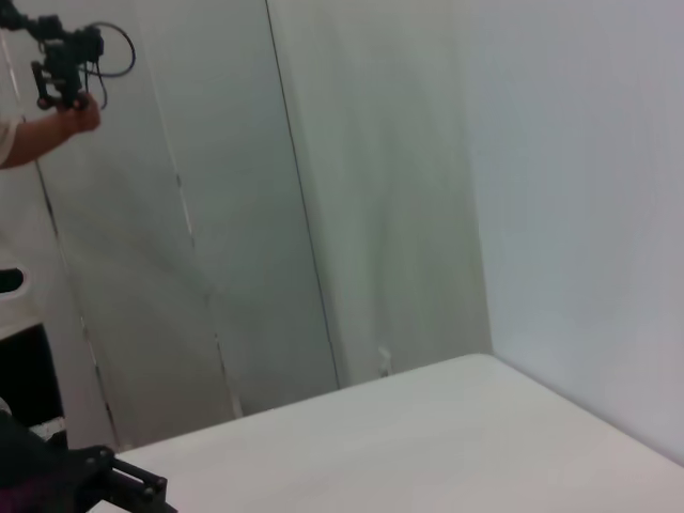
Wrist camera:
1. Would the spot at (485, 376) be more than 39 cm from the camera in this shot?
yes
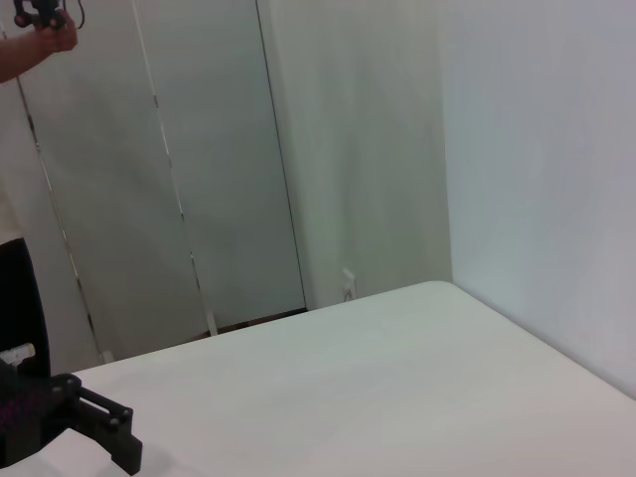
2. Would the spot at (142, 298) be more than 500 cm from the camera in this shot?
no
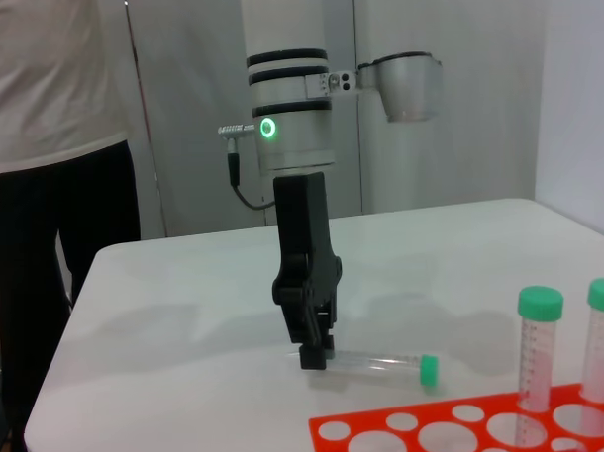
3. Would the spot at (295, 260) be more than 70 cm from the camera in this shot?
no
